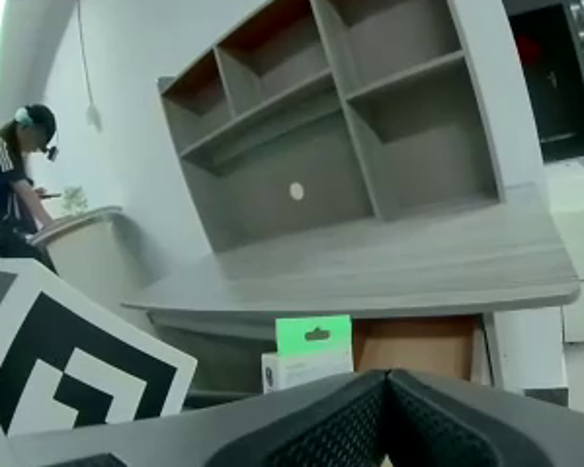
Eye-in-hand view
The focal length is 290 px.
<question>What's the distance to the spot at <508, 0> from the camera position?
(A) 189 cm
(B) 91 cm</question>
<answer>(A) 189 cm</answer>
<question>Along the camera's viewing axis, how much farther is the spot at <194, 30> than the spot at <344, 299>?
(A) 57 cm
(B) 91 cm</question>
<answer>(A) 57 cm</answer>
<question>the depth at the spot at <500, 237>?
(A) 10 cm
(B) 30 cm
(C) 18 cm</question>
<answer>(B) 30 cm</answer>
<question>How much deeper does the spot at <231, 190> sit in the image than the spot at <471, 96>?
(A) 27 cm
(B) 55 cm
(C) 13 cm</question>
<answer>(B) 55 cm</answer>
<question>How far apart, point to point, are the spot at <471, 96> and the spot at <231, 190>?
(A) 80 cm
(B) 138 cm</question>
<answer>(A) 80 cm</answer>
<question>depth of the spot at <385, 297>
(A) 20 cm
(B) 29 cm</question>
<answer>(B) 29 cm</answer>
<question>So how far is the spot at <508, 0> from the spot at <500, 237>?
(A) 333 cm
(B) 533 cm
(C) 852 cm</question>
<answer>(A) 333 cm</answer>
